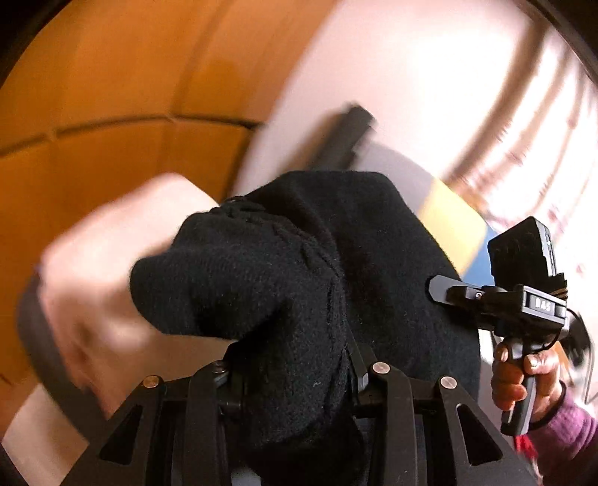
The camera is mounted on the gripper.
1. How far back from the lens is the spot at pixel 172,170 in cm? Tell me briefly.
Somewhere near 64.2 cm.
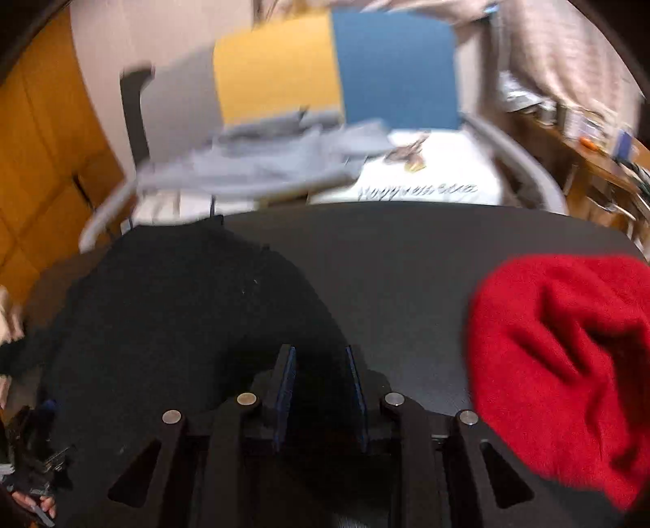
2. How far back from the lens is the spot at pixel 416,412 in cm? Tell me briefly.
Somewhere near 6.8 cm.
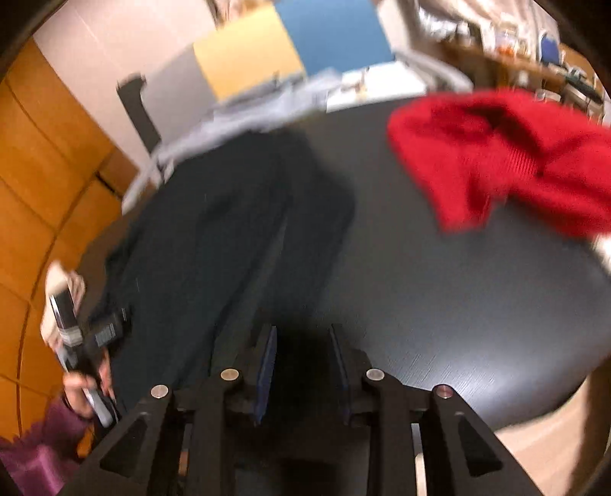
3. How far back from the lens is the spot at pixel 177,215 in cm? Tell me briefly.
Somewhere near 37.3 cm.
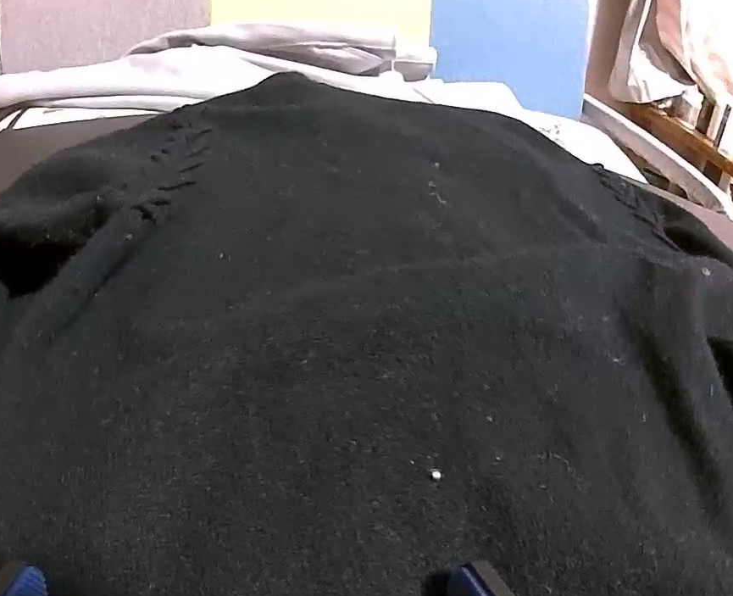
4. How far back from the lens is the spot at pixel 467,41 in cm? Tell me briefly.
Somewhere near 89.7 cm.
